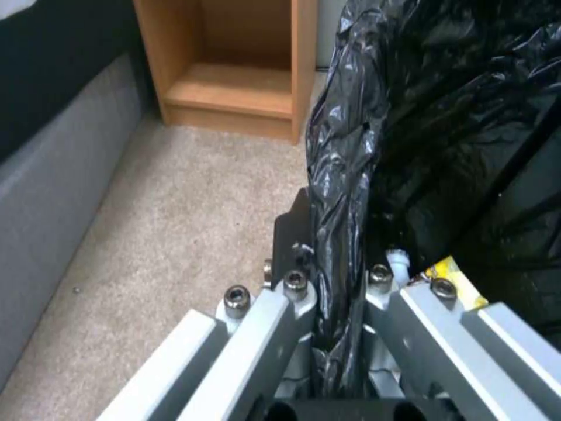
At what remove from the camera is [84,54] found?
52.1 centimetres

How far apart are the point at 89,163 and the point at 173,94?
0.921 feet

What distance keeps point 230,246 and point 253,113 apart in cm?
29.7

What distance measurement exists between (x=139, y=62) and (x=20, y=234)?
1.532 feet

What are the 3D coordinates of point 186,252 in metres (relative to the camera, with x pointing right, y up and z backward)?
(-0.174, -0.056, -0.531)

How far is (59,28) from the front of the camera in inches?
18.03

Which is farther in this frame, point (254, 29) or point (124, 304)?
point (254, 29)

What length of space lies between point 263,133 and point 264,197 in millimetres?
185

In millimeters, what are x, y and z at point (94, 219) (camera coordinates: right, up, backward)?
(-386, -11, -588)

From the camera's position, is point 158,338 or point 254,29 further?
point 254,29

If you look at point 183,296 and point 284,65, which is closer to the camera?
point 183,296

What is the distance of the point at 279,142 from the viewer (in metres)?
0.728

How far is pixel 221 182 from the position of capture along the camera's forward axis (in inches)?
25.43

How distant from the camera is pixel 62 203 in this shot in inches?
19.24

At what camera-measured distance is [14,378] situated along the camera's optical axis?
1.349 ft

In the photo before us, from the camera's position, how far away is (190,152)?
71.5 cm

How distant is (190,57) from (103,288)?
0.583 metres

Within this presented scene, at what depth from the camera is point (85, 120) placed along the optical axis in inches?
21.07

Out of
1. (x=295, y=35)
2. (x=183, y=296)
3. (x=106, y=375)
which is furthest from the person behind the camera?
(x=295, y=35)

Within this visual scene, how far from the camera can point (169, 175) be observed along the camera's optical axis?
66.4 cm

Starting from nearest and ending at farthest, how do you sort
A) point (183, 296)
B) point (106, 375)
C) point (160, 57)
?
point (106, 375), point (183, 296), point (160, 57)

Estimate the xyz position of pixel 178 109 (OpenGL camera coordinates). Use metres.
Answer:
(-0.274, 0.211, -0.772)

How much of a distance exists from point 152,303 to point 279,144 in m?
0.411
